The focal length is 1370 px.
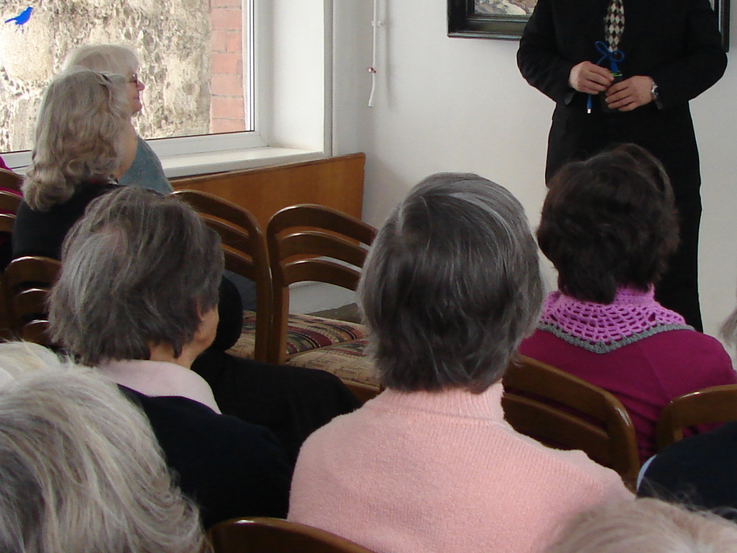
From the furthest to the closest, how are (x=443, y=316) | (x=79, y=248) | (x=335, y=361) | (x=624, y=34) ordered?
(x=624, y=34) > (x=335, y=361) > (x=79, y=248) > (x=443, y=316)

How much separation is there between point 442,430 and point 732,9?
3.70 m

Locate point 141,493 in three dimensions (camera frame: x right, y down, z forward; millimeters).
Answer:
(-176, 169, 1111)

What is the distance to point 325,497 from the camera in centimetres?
159

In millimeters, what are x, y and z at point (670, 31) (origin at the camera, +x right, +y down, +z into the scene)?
(989, -802, 4396)

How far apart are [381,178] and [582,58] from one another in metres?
1.92

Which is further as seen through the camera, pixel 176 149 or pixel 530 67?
pixel 176 149

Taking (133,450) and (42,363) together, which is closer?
(133,450)

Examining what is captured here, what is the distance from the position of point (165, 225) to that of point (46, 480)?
1.06 meters

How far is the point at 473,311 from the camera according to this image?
5.62 ft

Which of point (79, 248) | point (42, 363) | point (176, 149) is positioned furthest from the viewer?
point (176, 149)

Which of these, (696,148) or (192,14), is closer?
(696,148)

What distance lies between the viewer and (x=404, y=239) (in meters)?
1.77

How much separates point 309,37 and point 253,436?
4.54 m

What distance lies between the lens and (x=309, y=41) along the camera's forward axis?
6.21m

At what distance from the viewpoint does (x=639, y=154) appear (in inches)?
100

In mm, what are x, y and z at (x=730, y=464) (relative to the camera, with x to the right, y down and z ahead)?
(363, 189, 1362)

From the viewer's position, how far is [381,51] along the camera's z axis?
20.2 feet

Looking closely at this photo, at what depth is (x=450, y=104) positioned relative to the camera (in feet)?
19.5

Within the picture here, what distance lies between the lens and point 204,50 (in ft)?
20.4

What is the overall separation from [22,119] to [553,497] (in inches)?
178

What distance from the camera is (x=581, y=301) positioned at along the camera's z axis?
234 centimetres

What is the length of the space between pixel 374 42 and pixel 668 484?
16.3ft
